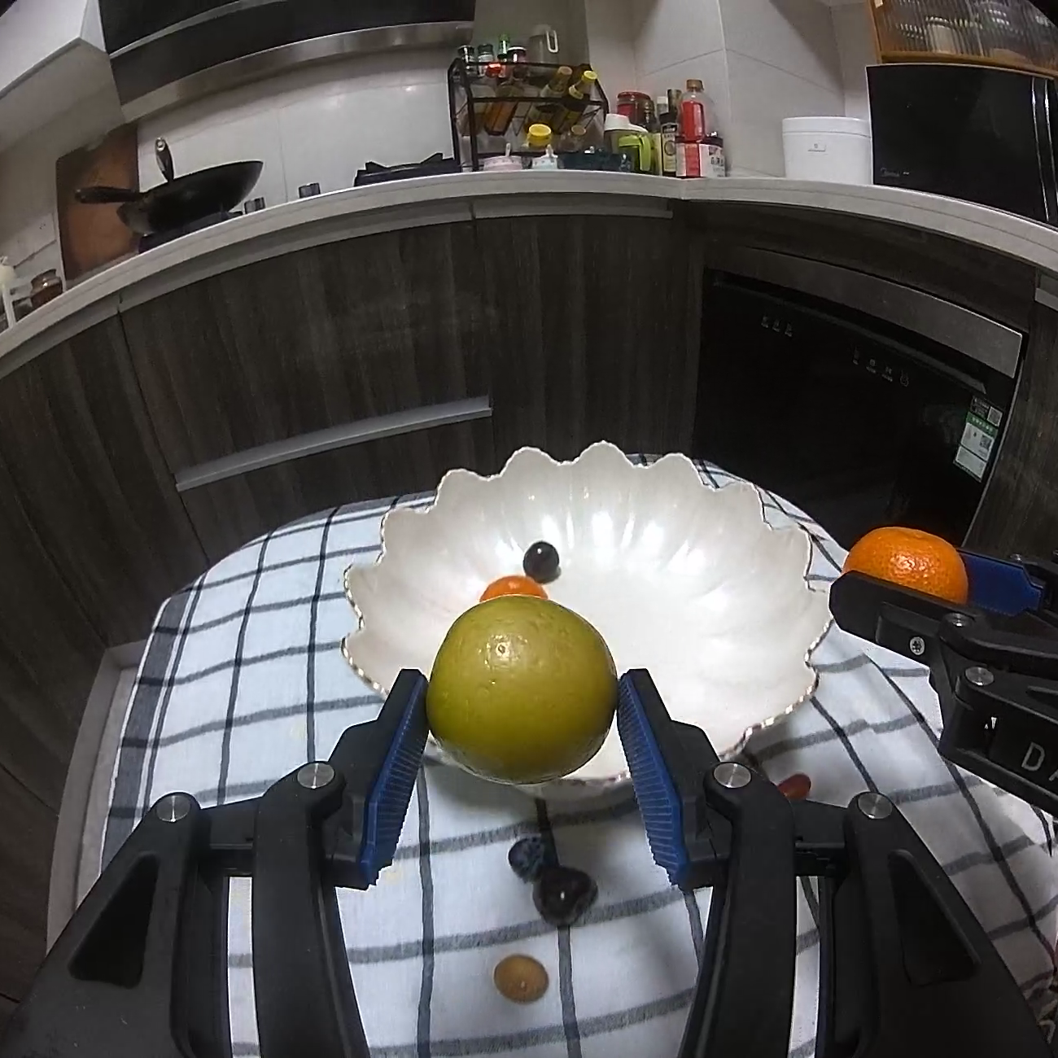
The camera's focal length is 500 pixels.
Edge to edge, the yellow-green round fruit seen at (521, 699) spans 4.1 cm.
Between the dark grape seen at (566, 890) and the scalloped white ceramic bowl seen at (692, 589), the more distant from the lens is the scalloped white ceramic bowl.
The direct distance between the scalloped white ceramic bowl seen at (692, 589) and the dark grape seen at (566, 890) works out to 22.1 cm.
